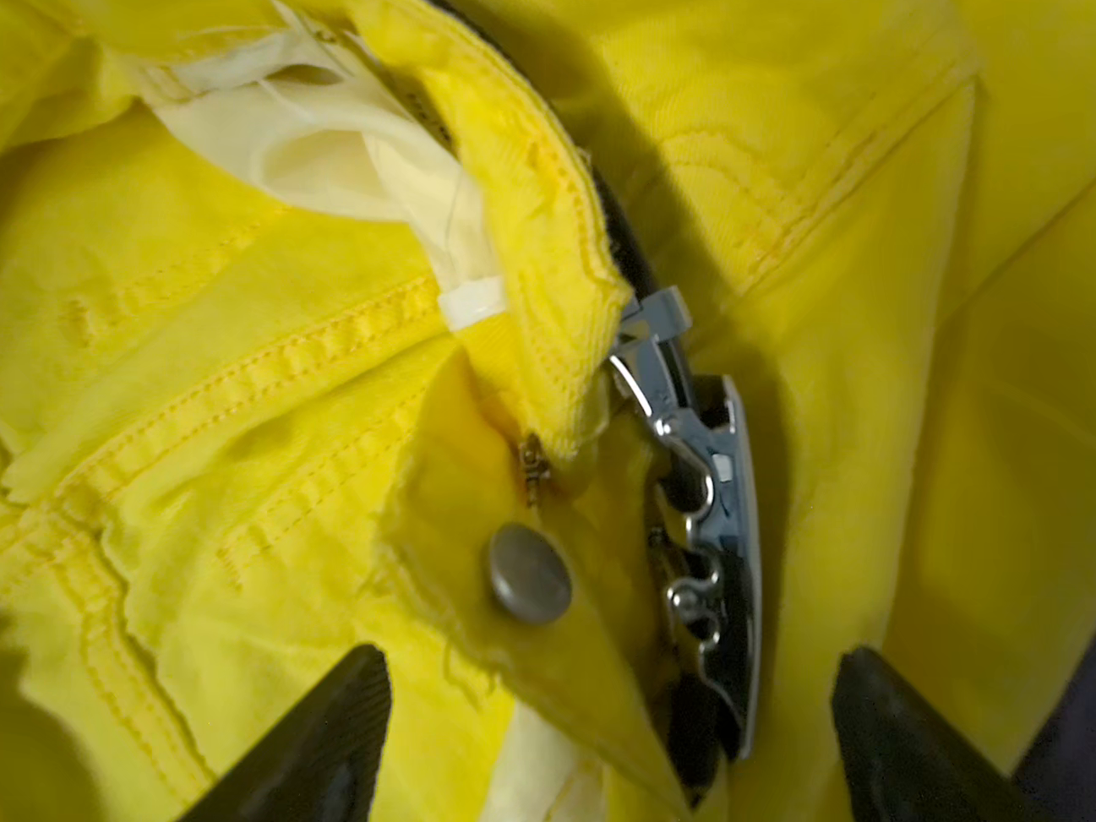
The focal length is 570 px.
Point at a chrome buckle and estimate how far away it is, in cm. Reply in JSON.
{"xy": [706, 542], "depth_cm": 10.1}
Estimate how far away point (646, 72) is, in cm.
11.8
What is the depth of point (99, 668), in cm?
13.8
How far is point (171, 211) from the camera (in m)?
0.149
